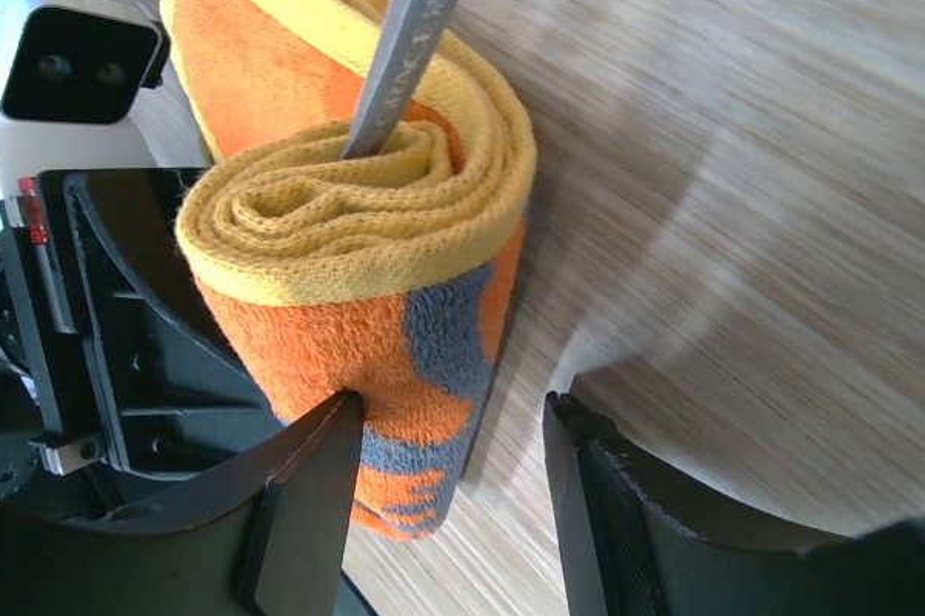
Is the towel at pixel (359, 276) positioned to the left or right of the gripper in this frame?
A: right B: left
B
What distance separates the towel from the camera?
A: 10.8 cm B: 4.1 cm C: 2.5 cm D: 6.6 cm
A
